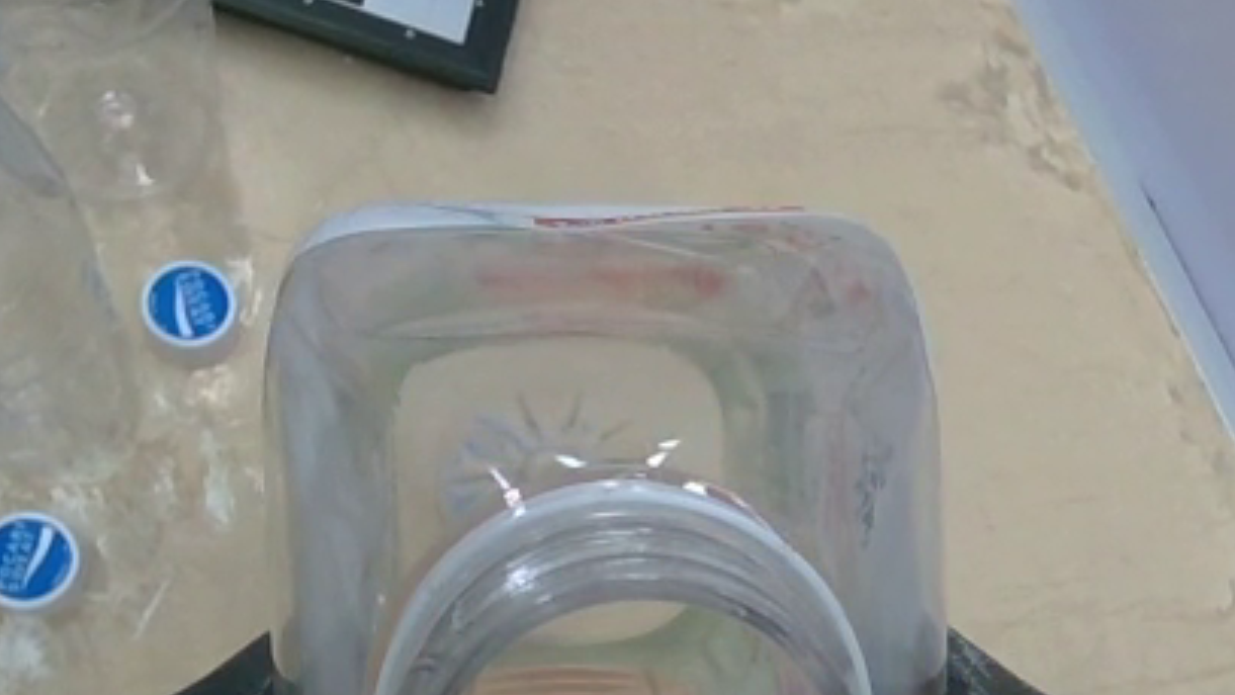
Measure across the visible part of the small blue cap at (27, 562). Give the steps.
True size ≈ 2.8 cm
Endpoints: (27, 514), (27, 611)
Size in pixels = 611 - 514 = 97 px
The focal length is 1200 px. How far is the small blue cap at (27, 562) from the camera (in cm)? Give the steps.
Distance = focal length · true size / size in pixels = 1200 · 2.8 / 97 = 34.6 cm
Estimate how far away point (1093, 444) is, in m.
0.491
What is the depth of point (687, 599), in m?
0.101
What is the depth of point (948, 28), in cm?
51.0
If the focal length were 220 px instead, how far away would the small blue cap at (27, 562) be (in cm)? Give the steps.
Distance = focal length · true size / size in pixels = 220 · 2.8 / 97 = 6.4 cm
